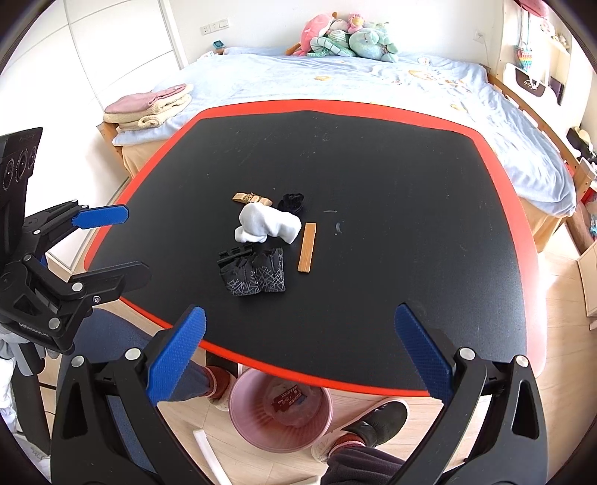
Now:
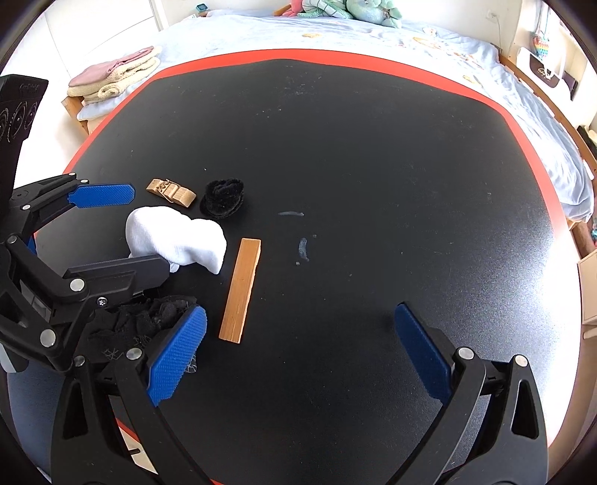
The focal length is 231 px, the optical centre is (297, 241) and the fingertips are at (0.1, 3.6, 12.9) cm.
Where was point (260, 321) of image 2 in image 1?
[318, 262]
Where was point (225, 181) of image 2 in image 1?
[293, 194]
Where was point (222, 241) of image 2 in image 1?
[299, 223]
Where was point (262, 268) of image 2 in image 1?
[317, 237]
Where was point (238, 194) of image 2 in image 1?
[302, 201]
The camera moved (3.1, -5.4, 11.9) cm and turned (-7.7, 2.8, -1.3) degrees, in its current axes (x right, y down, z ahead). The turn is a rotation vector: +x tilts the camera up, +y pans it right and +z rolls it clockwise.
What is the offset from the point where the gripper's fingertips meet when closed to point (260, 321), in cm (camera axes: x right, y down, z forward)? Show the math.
In image 1: (318, 262)
Lens distortion: small
Without the rotation = (318, 262) rotated by (7.7, -2.8, 1.3) degrees = (306, 231)
Disparity in y = 231 - 321 = -90 px
Pixels from centre = 231 - 241 = -10 px
Depth = (focal length × move down - pixels from centre × move ahead) / disparity = (231 × (-5.4) - (-10) × 11.9) / (-90) = (-1247.4 - (-119)) / (-90) = -1128.4 / (-90) = 12.5 cm
Right of the camera ≈ -2.1 cm
Down from the camera ≈ 4.6 cm
Offset = (right, down, depth) - fingertips = (-2.1, 4.6, 12.5) - (0.1, 3.6, 12.9) = (-2.2, 1.0, -0.4) cm
Would closing now pinch that exact spot? maybe
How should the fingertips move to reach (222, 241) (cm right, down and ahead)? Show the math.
In image 1: (299, 223)
Lens distortion: too large to triangulate
Depth by eye ≈ 11.5 cm
Right of the camera ≈ -3.9 cm
Down from the camera ≈ 0.0 cm
Offset = (right, down, depth) - fingertips = (-3.9, 0.0, 11.5) - (0.1, 3.6, 12.9) = (-4.0, -3.6, -1.4) cm
Would closing now pinch that exact spot? no
